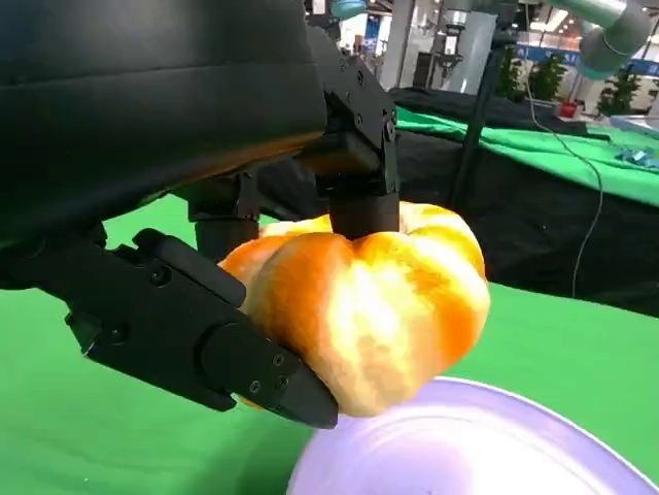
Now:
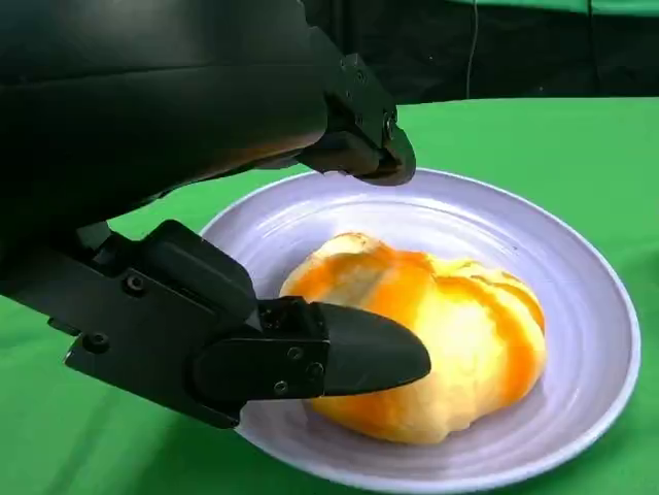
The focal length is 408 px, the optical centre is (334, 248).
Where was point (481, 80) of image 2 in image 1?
[592, 261]
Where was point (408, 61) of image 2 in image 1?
[520, 224]
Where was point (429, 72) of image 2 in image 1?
[539, 239]
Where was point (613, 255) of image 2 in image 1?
out of view
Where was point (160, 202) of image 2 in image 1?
hidden
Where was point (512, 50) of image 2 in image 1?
[632, 241]
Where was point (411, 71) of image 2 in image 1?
[520, 234]
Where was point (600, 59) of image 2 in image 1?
out of view
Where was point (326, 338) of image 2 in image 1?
on the gripper
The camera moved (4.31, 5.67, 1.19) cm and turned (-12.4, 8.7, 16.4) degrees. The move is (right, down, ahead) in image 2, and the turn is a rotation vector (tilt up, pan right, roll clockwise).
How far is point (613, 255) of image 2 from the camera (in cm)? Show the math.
Same point in image 1: out of view, so can't triangulate
Depth: about 22.0 cm
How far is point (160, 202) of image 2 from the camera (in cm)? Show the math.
Same point in image 1: hidden, so can't triangulate
Depth: about 28.9 cm
